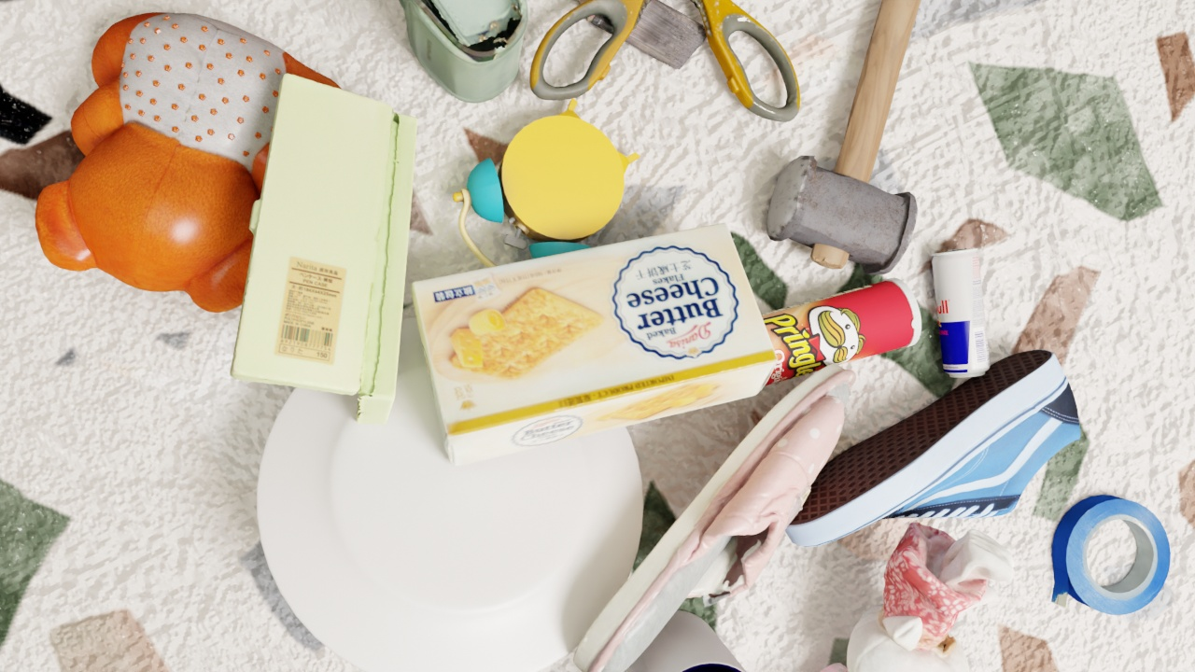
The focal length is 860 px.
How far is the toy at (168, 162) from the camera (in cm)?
52.9
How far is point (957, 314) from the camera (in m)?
0.624
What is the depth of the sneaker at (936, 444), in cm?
61.8
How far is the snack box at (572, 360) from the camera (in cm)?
54.0
